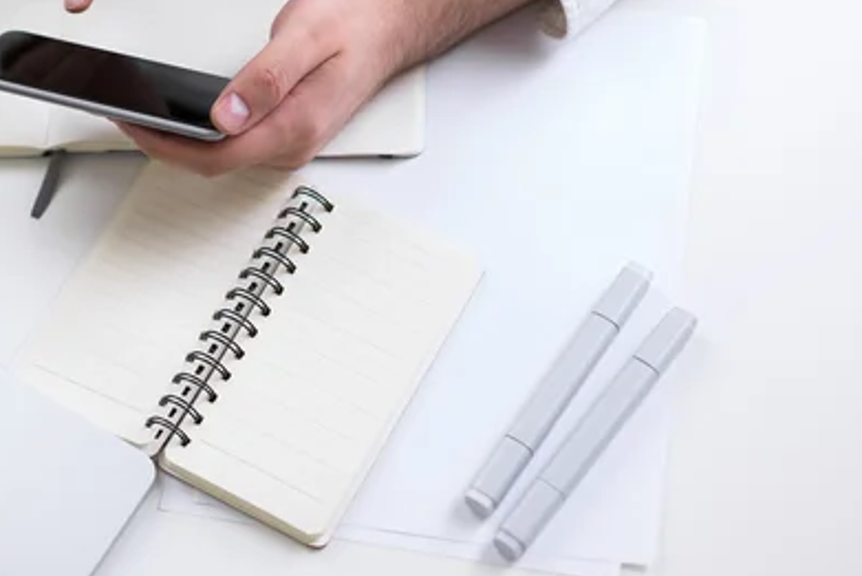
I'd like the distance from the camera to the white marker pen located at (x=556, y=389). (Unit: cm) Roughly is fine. ~107 centimeters
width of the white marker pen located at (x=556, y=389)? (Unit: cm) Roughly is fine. ~2 centimeters
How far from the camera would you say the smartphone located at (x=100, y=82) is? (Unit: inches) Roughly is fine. ~43 inches
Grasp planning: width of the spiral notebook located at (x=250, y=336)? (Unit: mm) ~200 millimeters
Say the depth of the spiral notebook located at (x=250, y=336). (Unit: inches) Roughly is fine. ~43 inches
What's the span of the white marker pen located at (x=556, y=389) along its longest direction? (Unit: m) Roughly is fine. ~0.14 meters
